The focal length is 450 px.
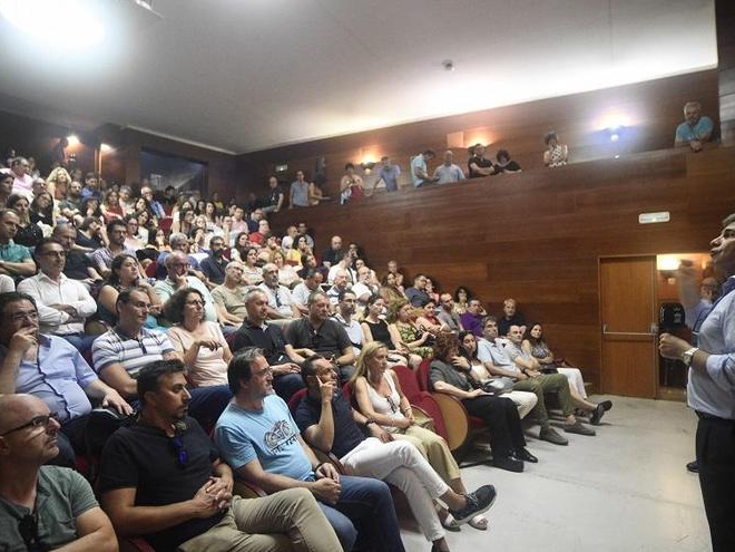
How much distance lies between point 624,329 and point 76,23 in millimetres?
7566

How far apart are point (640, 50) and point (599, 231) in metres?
2.68

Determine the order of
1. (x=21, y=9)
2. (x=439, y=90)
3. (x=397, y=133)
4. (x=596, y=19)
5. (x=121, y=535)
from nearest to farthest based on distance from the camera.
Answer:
(x=121, y=535) → (x=21, y=9) → (x=596, y=19) → (x=439, y=90) → (x=397, y=133)

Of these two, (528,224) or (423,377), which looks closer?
(423,377)

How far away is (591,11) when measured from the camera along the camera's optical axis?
556 centimetres

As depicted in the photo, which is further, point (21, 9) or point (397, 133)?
point (397, 133)

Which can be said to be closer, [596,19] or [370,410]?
[370,410]

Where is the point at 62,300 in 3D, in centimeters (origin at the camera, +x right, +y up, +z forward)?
(-197, -16, 277)

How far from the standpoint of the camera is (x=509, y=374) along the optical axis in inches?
190

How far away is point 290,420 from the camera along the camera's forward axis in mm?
2285

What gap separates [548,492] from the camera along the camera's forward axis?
3.05 metres

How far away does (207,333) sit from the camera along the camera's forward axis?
289 cm

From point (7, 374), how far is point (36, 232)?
256cm

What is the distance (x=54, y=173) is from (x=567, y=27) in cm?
719

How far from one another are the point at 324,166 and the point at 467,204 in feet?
12.7

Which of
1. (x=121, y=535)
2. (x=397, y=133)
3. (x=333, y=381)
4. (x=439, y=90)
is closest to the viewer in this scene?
(x=121, y=535)

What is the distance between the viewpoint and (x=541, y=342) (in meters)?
5.96

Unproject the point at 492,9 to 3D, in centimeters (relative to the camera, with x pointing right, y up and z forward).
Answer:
(148, 317, 541)

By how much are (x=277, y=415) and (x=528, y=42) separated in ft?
20.0

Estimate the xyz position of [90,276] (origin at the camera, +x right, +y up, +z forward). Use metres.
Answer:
(-2.46, 0.00, 3.81)

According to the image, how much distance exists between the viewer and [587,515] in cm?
272

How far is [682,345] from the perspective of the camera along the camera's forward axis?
63.7 inches

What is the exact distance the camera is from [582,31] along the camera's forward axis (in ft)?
19.6
